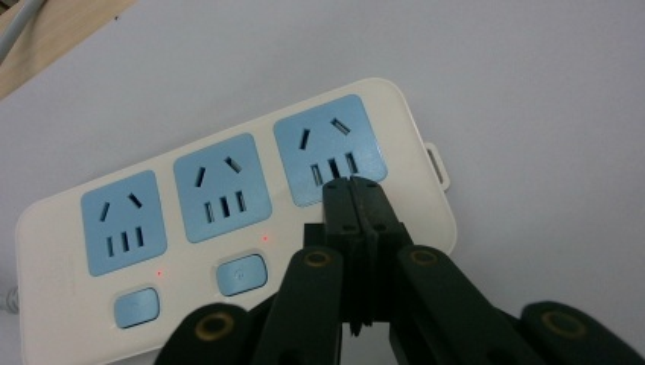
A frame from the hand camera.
1. Does the surface at (227, 184) lie farther from the camera than the surface at (320, 233)? (Y/N)
Y
2. I'm wondering how far the surface at (575, 189) is from the power strip at (230, 221). In centimeters, please. Round it.
13
3. Could you figure out which of the surface at (190, 47) and the power strip at (230, 221) is farther away?
surface at (190, 47)
4. Given the surface at (464, 247) and the surface at (347, 53), return the one closer to the camera.
surface at (464, 247)
5. Camera-to-surface at (87, 338) range? In centimeters, please. Round it.
12
6. distance from camera to the surface at (575, 189)? In centimeters, please. Round it.
13
